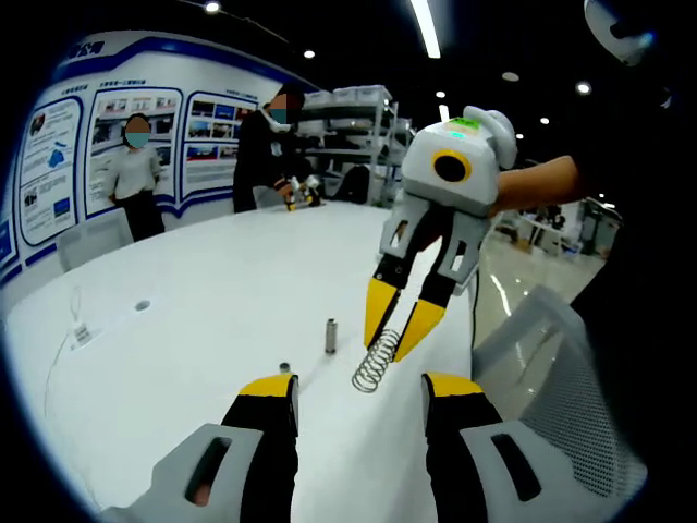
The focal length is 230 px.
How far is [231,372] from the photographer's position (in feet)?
0.838

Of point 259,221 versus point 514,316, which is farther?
point 259,221

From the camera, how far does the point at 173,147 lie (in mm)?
1406

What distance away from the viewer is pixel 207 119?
1605mm

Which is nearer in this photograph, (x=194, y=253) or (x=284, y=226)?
(x=194, y=253)

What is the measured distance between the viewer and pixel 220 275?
496 millimetres

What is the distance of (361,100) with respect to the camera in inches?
78.83

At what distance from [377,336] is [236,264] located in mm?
532

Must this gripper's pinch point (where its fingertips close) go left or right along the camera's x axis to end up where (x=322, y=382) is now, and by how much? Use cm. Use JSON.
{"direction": "left", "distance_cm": 4.6}

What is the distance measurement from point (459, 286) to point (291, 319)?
30.8 centimetres

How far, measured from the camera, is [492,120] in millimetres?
122

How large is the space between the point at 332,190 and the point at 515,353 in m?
2.556

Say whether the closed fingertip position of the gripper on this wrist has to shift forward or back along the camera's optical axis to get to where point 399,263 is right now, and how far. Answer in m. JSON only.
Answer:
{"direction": "forward", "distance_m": 0.052}

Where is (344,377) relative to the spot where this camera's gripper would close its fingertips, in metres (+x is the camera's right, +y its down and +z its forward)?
(-0.018, 0.088, 0.167)

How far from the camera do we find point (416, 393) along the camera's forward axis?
0.263 meters

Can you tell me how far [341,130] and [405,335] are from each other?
3930 millimetres

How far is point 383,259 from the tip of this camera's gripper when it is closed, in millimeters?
86

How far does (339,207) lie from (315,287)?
1162mm

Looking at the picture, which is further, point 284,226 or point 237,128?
point 237,128

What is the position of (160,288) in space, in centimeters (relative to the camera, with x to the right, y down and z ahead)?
(-45.6, 4.9, 39.5)

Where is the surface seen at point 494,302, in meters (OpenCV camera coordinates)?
(1.401, 0.354, 2.004)

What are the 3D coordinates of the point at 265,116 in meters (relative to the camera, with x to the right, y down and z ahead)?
(-0.538, -0.897, 1.079)

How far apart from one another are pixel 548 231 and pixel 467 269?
5.040 m

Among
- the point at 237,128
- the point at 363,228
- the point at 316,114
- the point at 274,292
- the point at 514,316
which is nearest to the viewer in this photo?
the point at 514,316

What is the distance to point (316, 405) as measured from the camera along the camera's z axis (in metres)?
0.236

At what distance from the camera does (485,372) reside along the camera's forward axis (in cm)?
28.9

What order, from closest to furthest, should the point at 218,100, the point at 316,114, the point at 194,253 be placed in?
the point at 194,253
the point at 218,100
the point at 316,114
